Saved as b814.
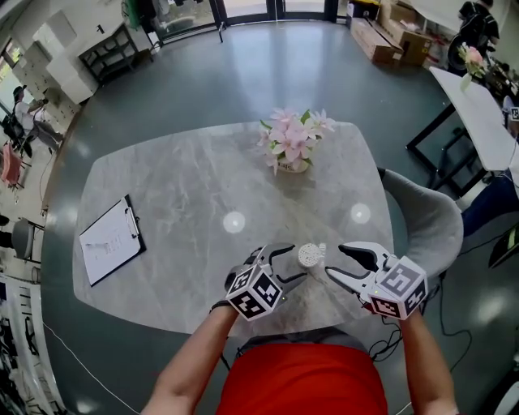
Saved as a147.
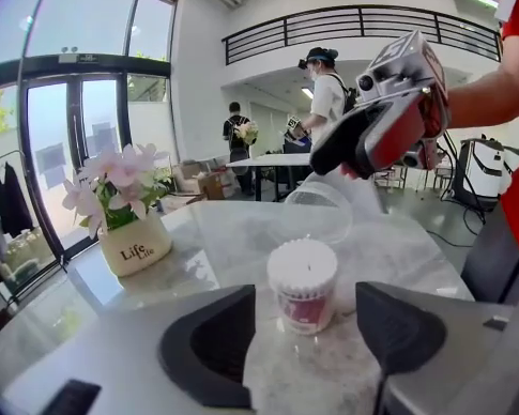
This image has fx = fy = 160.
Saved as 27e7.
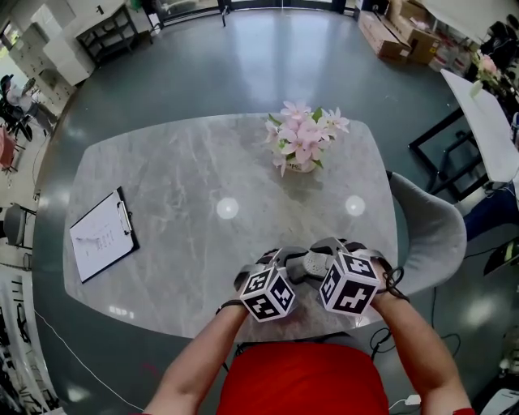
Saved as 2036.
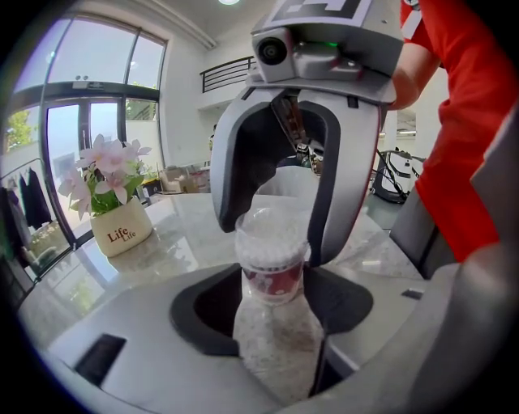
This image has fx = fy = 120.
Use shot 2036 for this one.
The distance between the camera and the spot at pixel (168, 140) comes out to 1.98m.
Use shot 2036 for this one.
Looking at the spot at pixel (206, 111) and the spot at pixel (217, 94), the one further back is the spot at pixel (206, 111).
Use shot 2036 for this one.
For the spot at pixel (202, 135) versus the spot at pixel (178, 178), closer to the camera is the spot at pixel (178, 178).
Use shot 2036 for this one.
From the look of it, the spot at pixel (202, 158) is 3.02m from the camera.
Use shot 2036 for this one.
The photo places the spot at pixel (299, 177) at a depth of 0.52m.
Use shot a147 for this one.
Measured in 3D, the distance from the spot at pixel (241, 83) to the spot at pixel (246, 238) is 4.17m.
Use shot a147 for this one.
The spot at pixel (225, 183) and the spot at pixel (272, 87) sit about 3.04m from each other.
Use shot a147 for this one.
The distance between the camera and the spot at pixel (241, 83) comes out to 3.24m.
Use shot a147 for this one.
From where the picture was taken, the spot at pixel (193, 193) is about 2.45m away.
